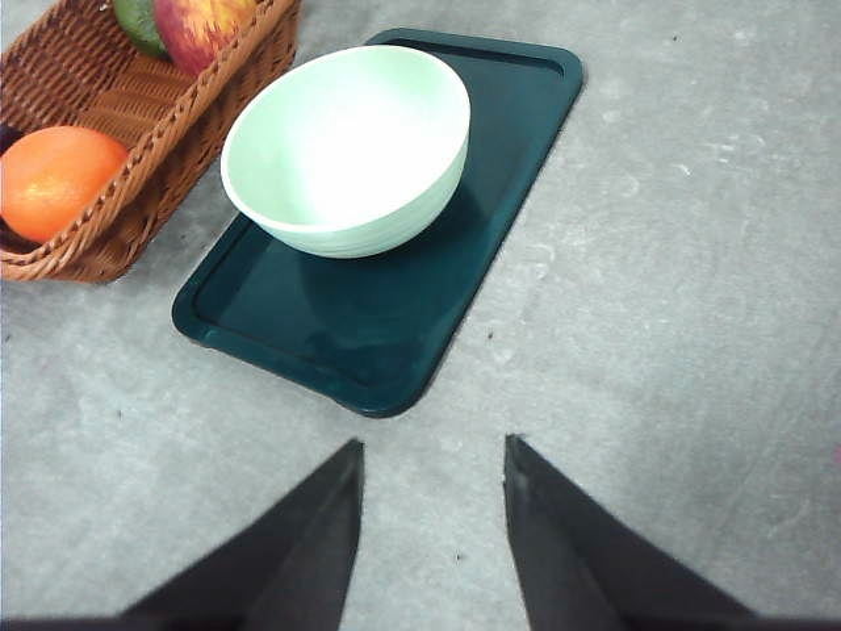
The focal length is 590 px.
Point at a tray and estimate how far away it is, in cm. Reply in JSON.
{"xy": [383, 317], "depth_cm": 31.8}
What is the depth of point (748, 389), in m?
0.265
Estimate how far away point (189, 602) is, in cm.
6.9
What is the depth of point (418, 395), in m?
0.291
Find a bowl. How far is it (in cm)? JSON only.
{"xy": [344, 147], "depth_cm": 36.3}
